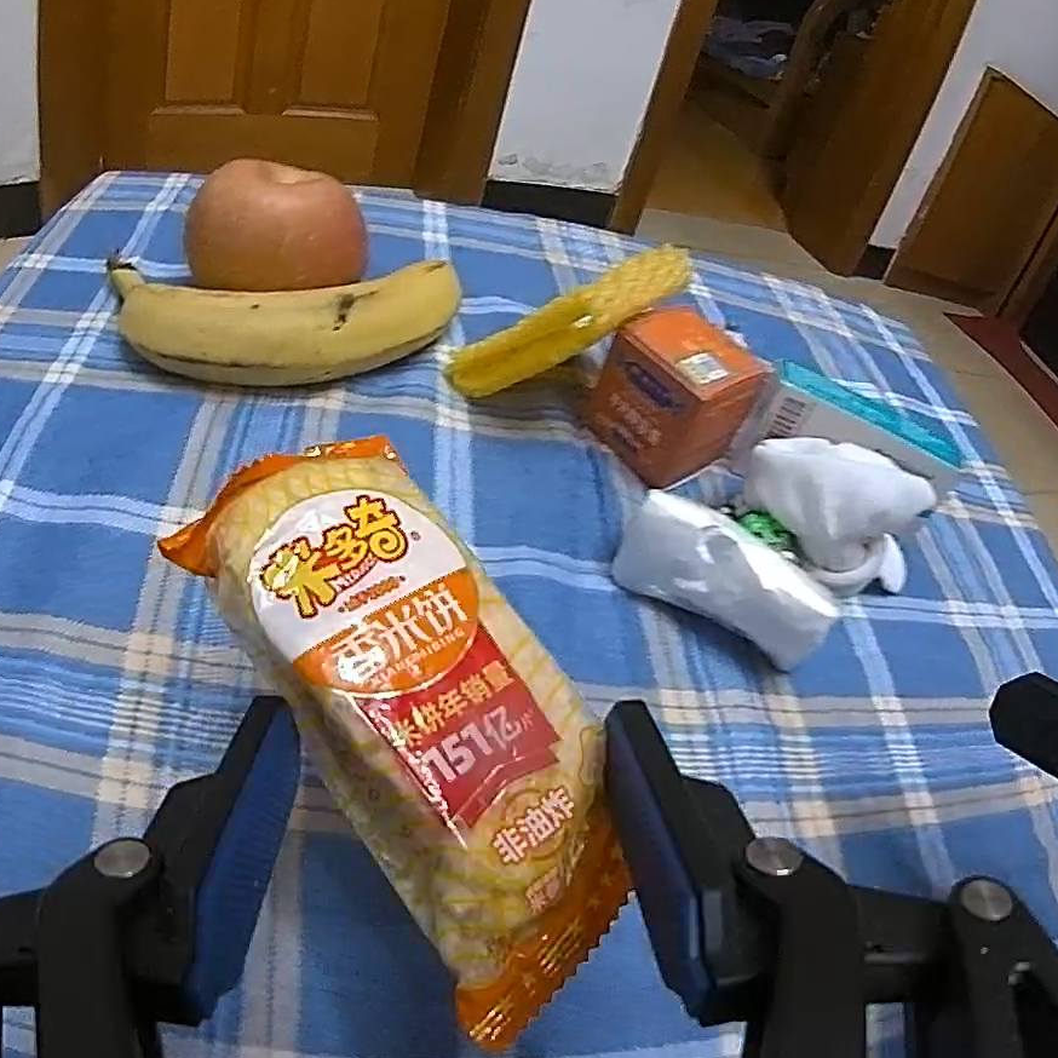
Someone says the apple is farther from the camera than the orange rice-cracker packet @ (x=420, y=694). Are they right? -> Yes.
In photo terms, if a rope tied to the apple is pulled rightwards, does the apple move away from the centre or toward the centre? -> Toward the centre.
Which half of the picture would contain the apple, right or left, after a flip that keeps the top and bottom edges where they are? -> Right.
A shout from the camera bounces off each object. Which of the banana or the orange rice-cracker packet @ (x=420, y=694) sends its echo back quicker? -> The orange rice-cracker packet.
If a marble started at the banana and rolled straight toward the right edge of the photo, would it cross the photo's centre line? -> Yes.
